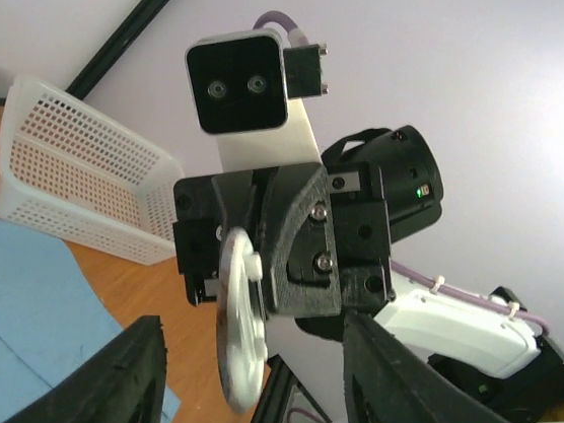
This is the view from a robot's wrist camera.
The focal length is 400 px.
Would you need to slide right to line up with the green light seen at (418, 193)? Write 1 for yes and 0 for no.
1

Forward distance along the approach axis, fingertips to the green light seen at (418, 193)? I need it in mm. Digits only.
155

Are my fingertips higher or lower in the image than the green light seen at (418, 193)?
lower

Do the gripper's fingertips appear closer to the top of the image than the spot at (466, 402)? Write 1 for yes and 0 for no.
1

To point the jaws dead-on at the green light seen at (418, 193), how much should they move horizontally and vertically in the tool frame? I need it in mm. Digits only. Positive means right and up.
104, -31

